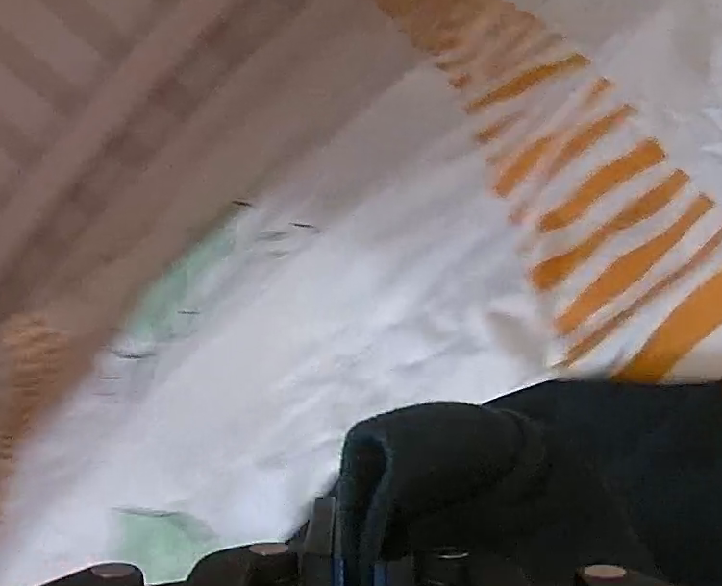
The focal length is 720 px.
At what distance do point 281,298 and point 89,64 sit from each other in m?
0.702

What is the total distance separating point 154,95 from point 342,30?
34.1 centimetres

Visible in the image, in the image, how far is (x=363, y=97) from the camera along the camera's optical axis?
712 millimetres

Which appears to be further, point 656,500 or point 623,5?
point 623,5

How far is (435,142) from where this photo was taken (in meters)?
0.509

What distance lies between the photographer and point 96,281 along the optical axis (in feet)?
3.496

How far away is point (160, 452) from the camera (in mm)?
538

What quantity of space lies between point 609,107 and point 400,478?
311mm

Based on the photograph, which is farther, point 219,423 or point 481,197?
point 219,423

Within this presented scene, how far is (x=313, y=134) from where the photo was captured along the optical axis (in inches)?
29.43

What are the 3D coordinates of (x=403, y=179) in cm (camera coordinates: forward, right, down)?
(50.3, 3.0, -8.1)

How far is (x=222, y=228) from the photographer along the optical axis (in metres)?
0.766

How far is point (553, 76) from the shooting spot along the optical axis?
1.505 feet

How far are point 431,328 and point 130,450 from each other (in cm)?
30.6

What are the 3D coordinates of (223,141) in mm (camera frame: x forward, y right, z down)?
(973, -190, -213)

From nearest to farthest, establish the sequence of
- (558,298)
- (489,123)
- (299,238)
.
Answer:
1. (558,298)
2. (489,123)
3. (299,238)

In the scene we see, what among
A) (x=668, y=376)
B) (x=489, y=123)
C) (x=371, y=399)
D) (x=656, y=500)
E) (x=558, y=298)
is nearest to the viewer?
(x=656, y=500)

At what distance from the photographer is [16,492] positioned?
80.6cm

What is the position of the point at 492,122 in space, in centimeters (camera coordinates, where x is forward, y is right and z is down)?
(47.6, 9.0, -11.8)

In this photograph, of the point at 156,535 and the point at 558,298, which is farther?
the point at 156,535

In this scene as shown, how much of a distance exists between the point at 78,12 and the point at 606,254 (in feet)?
3.077

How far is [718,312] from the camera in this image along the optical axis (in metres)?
0.239

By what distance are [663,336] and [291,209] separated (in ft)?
1.440
